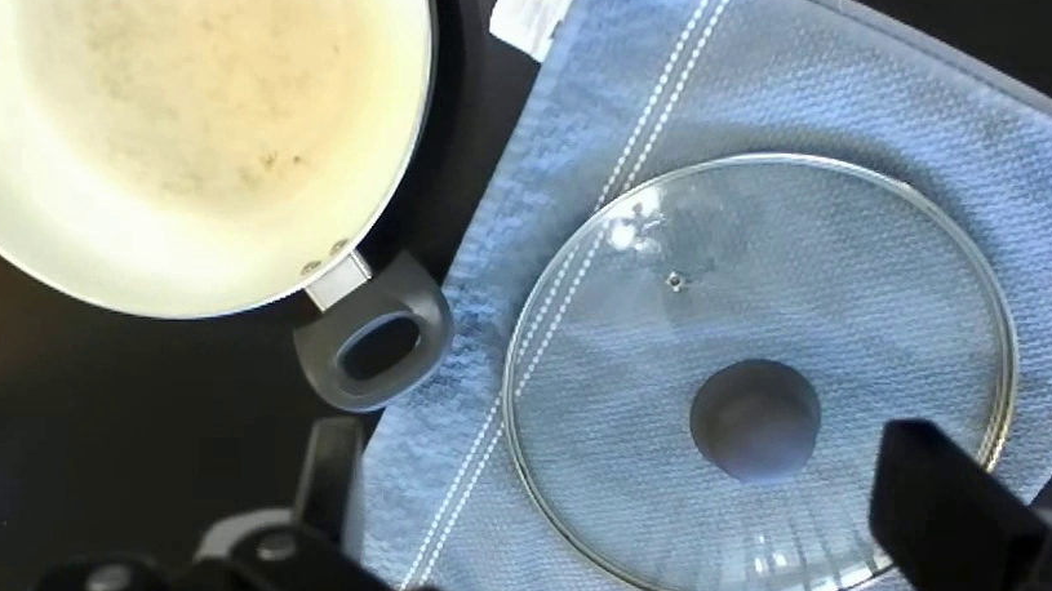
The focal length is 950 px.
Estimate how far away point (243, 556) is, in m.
0.114
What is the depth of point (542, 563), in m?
0.566
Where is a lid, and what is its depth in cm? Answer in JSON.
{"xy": [764, 311], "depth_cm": 49.5}
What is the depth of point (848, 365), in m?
0.501
